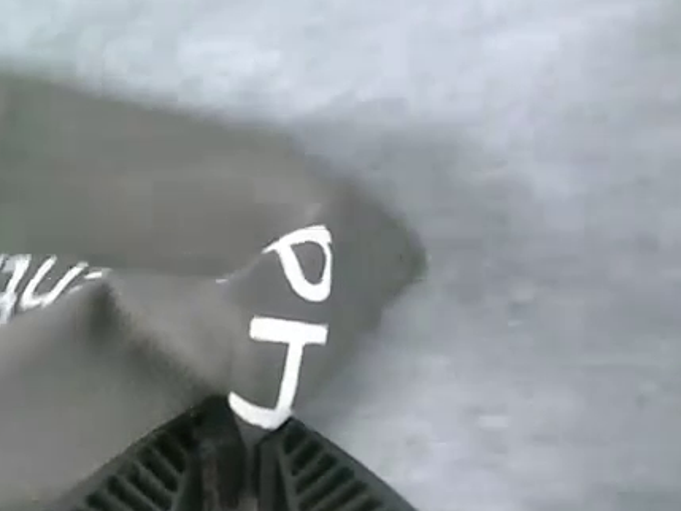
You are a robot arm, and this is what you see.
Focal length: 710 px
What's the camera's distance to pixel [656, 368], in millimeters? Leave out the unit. 217
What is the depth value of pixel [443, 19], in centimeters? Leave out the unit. 21.7
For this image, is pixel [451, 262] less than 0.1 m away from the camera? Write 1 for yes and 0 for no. 0
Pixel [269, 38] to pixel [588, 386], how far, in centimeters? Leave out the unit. 13.9
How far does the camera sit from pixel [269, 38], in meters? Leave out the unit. 0.215
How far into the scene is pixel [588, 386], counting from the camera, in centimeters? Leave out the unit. 21.6
